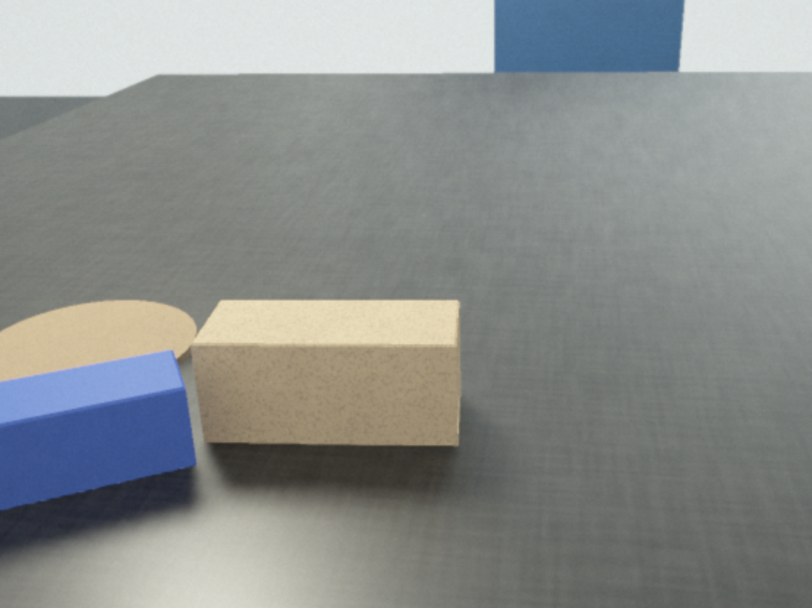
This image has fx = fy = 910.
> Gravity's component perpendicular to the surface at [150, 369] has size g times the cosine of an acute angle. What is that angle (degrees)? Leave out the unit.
0
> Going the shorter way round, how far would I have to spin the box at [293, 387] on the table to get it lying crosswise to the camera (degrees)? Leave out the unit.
5
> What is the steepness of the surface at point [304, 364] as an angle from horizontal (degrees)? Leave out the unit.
90
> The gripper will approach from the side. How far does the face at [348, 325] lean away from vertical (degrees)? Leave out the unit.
90
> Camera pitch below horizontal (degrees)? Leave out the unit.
24
